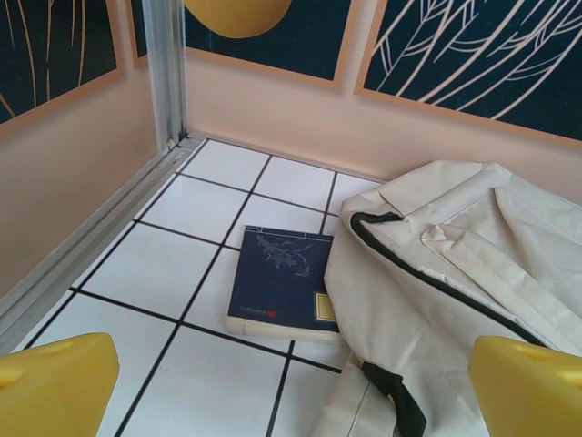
In this gripper-camera shot, is the thick dark book at <279, 299> positioned within 350 mm of the fingertips, measured point to point? Write 1 for yes and 0 for no. Answer: 1
The gripper should back off from the dark zipper at <358, 218>; which way should it move sideways? Answer: left
To get to the dark zipper at <358, 218>, does the thick dark book at <279, 299> need to travel up or down in the frame? Answer: up
